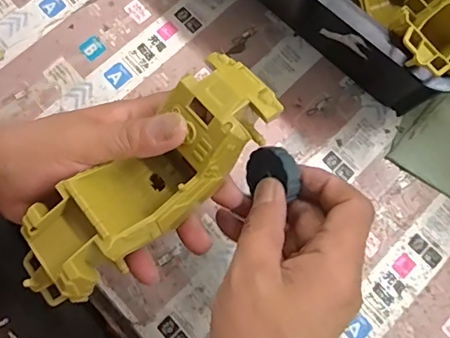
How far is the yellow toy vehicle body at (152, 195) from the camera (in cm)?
26.6
